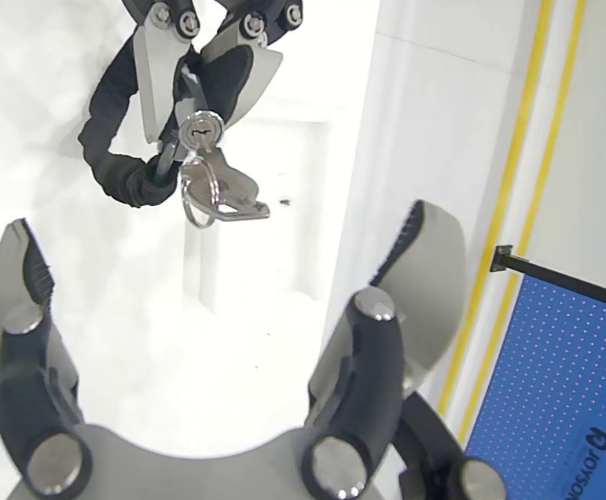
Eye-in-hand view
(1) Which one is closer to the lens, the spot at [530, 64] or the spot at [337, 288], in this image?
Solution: the spot at [337, 288]
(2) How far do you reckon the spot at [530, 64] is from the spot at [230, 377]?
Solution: ~198.5 cm
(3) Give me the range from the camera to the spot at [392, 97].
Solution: ~138.1 cm
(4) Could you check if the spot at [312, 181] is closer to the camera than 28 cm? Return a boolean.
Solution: false
